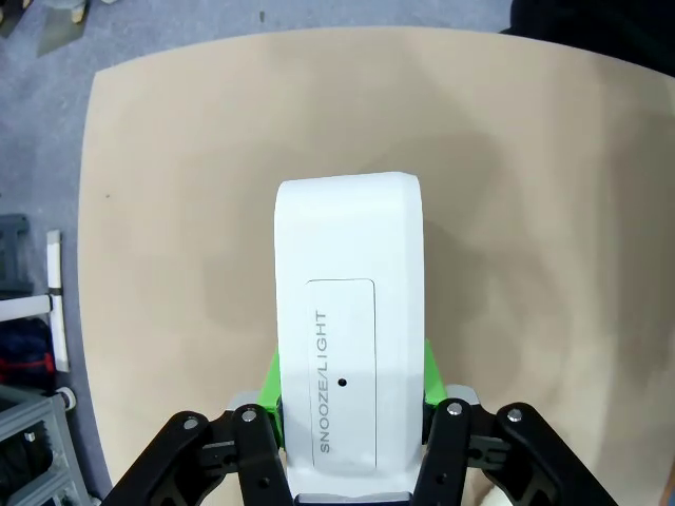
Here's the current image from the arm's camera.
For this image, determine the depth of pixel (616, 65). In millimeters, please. It's roughly 184mm from the lens.
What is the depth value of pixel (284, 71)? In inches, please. Maybe 7.6in.
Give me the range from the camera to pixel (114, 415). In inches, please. Close to 7.8in.
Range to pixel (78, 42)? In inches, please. Approximately 42.8in.
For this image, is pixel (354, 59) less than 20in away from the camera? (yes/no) yes
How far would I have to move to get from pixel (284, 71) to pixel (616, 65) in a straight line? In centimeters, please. Looks like 22.0cm.
